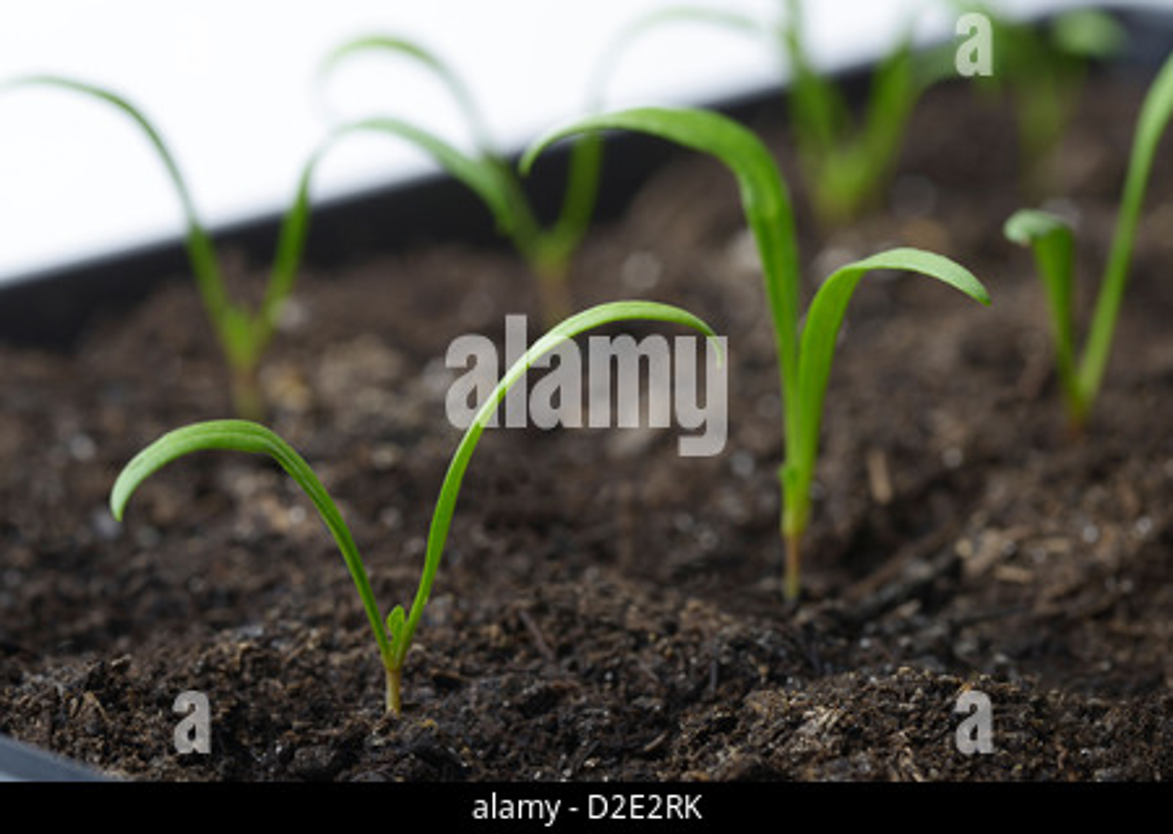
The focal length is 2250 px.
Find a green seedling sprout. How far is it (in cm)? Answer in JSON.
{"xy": [324, 501], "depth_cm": 18.9}
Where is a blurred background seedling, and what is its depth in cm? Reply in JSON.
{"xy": [496, 173], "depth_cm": 26.6}
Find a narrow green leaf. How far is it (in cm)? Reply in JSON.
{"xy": [491, 407], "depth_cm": 18.4}
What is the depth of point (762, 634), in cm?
20.5
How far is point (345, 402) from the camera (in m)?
0.257
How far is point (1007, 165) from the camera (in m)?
0.319
